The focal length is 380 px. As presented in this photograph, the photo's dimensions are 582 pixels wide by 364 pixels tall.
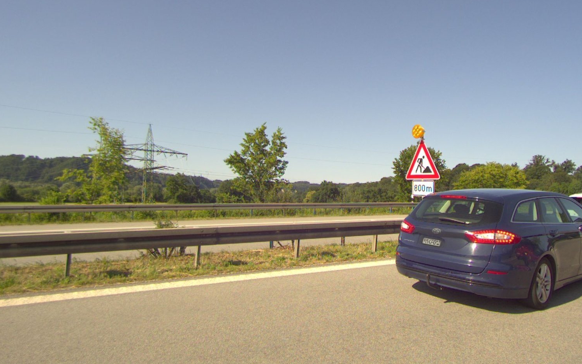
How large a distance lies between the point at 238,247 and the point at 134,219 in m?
10.2

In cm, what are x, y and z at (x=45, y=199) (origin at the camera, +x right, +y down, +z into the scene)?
(-1218, 83, 1957)

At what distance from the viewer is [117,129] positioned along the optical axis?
75.2 ft

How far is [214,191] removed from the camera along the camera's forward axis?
95.5 ft

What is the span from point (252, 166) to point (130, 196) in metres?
9.29

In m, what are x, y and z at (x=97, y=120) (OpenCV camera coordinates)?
(-10.91, -3.34, 22.12)

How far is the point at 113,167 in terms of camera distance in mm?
23443

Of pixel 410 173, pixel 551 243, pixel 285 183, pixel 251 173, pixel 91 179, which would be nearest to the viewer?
pixel 551 243

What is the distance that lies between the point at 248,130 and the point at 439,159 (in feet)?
74.7

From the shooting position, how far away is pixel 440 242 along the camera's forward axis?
16.2ft

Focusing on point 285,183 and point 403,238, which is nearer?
point 403,238

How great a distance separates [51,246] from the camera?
18.3 ft

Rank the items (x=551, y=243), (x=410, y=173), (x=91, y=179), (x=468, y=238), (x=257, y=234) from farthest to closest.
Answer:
(x=91, y=179) → (x=410, y=173) → (x=257, y=234) → (x=551, y=243) → (x=468, y=238)

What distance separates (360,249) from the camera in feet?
27.1

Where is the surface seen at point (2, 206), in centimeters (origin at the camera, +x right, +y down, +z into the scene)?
(-1179, 96, 1621)

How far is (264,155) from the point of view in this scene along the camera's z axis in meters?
26.7

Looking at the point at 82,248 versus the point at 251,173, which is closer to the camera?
the point at 82,248

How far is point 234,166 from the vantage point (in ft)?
96.1

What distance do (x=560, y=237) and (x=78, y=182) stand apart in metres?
23.1

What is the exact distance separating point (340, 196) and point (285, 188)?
4.37m

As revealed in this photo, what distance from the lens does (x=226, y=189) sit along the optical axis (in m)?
29.4

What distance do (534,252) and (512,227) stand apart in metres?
0.46

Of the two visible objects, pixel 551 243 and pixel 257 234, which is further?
pixel 257 234
